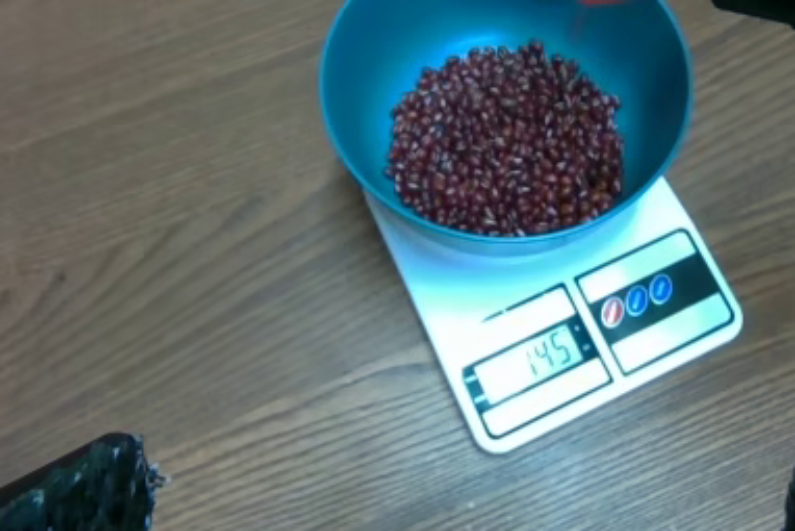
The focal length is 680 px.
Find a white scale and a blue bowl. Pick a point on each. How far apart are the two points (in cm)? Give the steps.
White scale: at (562, 325), depth ≈ 34.4 cm
Blue bowl: at (450, 1), depth ≈ 35.8 cm
Difference in the image plane ≈ 18.0 cm
Depth difference = 35.8 − 34.4 = 1.4 cm
Straight-line distance = √(difference in the image plane² + depth difference²) = √(18.0² + 1.4²) = 18.1 cm
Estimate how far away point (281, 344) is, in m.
0.360
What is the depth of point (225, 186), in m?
0.397
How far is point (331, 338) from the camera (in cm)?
36.2
